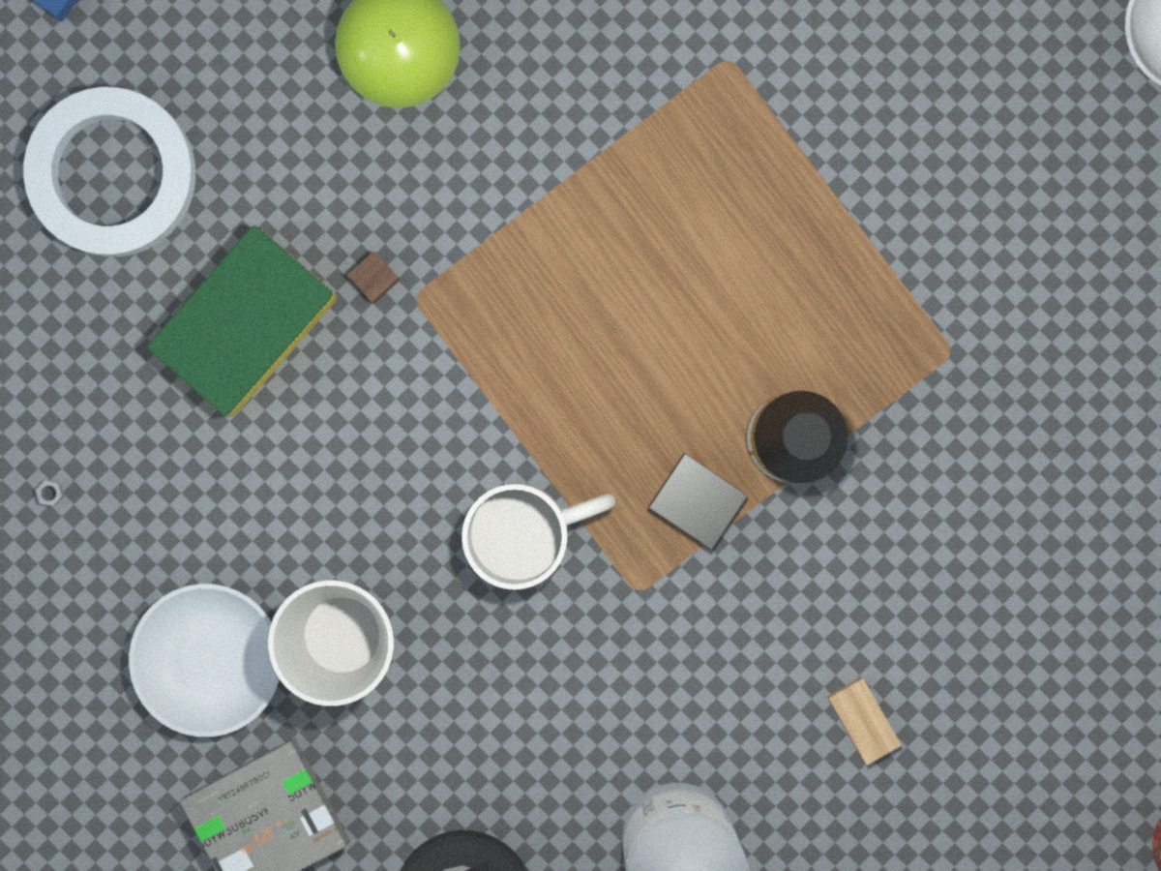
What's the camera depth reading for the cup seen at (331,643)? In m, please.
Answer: 1.80
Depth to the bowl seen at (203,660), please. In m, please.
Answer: 1.80
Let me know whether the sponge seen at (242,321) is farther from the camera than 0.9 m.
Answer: yes
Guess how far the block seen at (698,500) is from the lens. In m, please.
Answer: 1.77
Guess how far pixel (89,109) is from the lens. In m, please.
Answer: 1.78
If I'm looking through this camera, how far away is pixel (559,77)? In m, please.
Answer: 1.81
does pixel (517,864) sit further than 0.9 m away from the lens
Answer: yes
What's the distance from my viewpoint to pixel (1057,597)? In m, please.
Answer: 1.80
